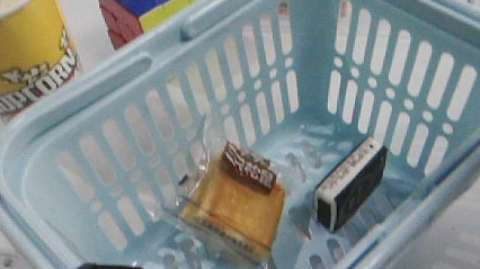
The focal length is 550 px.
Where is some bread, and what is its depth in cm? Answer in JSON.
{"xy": [236, 204], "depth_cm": 44.3}
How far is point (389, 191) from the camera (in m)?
0.507
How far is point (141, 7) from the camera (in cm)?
54.8
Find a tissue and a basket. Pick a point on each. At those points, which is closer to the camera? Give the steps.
Tissue: at (350, 186), depth ≈ 45.1 cm
Basket: at (76, 105), depth ≈ 36.1 cm
Comparison: 36.1 < 45.1
Closer: basket
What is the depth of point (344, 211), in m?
0.465
